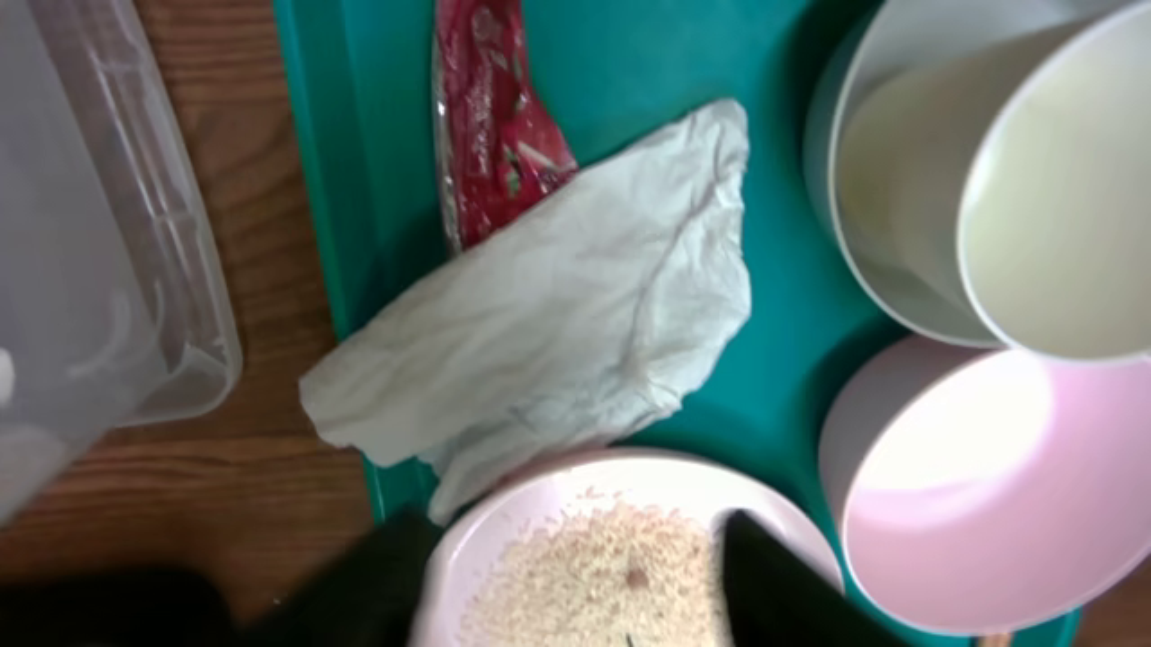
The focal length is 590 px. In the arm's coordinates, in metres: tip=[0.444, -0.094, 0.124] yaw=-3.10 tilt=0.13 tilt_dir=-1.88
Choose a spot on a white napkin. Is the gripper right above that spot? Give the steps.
White napkin: at (545, 347)
Where the gripper would land: (560, 322)
Error right in the image: about -0.005 m
Error up in the image: about -0.010 m
Image right, in the arm's axes = (cos(yaw), sin(yaw)) = (cos(-3.10), sin(-3.10)) = (-0.999, -0.042)
Image up, in the arm's axes = (-sin(yaw), cos(yaw)) = (0.042, -0.999)
Move = error right * image right + error up * image up = -0.005 * (-0.999, -0.042) + (-0.010) * (0.042, -0.999) = (0.005, 0.010) m
Goal = tip + move = (0.444, -0.094) + (0.005, 0.010) = (0.449, -0.084) m
Distance to move = sqrt(0.005^2 + 0.010^2) = 0.011 m
Lined up (within 0.02 m)? 0.011 < 0.02, so yes
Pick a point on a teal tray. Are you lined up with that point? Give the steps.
Teal tray: at (637, 60)
Where the gripper would land: (560, 322)
Error right in the image: about 0.024 m
Error up in the image: about 0.082 m
Image right, in the arm's axes = (cos(yaw), sin(yaw)) = (cos(-3.10), sin(-3.10)) = (-0.999, -0.042)
Image up, in the arm's axes = (-sin(yaw), cos(yaw)) = (0.042, -0.999)
Move = error right * image right + error up * image up = 0.024 * (-0.999, -0.042) + 0.082 * (0.042, -0.999) = (-0.021, -0.083) m
Goal = tip + move = (0.444, -0.094) + (-0.021, -0.083) = (0.423, -0.177) m
Distance to move = sqrt((-0.021)^2 + (-0.083)^2) = 0.086 m
Lined up (within 0.02 m)? 0.086 >= 0.02, so no
